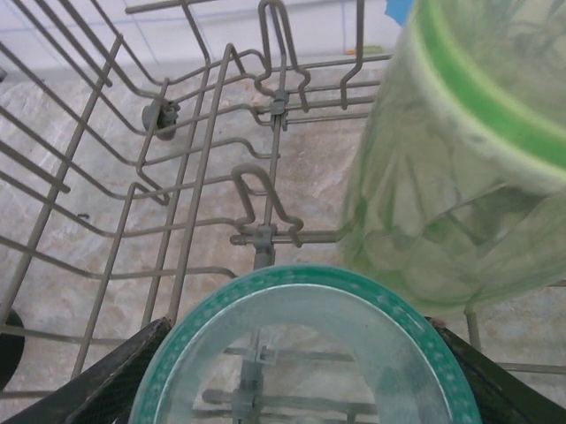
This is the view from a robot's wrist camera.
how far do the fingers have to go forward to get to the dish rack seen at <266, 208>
12.6 cm
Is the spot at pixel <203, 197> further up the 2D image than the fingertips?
yes
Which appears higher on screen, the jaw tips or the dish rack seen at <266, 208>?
the dish rack seen at <266, 208>
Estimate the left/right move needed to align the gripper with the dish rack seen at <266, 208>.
left: 1.6 cm
